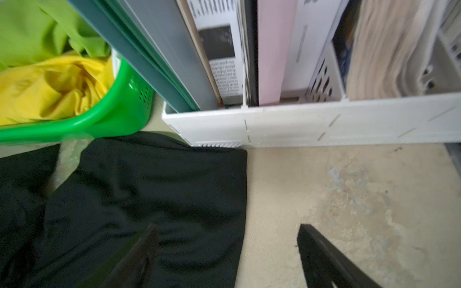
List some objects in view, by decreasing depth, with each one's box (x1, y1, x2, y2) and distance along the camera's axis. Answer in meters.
black cloth: [24, 132, 247, 288], 0.216 m
green plastic basket: [0, 60, 154, 145], 0.214 m
white plastic basket: [162, 35, 461, 147], 0.145 m
white book: [187, 0, 243, 105], 0.141 m
pink book: [257, 0, 297, 106], 0.086 m

